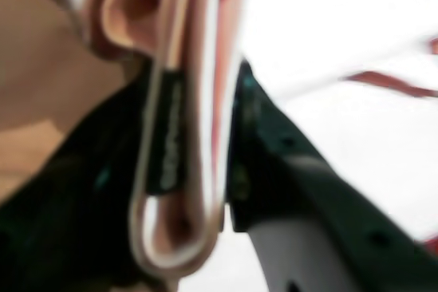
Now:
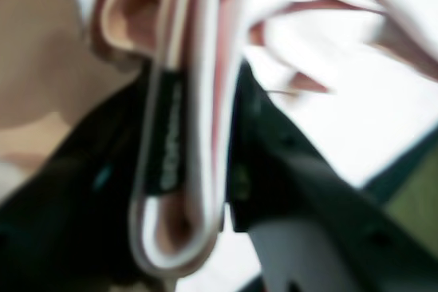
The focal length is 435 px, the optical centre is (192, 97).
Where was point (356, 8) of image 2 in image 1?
out of view
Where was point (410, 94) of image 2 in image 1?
out of view
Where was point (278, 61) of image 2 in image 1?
out of view
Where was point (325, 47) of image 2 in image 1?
out of view
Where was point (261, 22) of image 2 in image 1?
out of view
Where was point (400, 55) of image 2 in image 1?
out of view
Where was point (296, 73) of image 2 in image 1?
out of view
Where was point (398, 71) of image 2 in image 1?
out of view
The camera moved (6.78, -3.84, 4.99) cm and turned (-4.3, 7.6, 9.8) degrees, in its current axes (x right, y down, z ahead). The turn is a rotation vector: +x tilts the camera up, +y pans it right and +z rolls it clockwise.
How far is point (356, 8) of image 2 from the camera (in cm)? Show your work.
Match in image 1: out of view, so can't triangulate
Depth ≈ 21.3 cm
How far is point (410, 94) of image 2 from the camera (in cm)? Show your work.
Match in image 1: out of view, so can't triangulate
Depth ≈ 24.4 cm
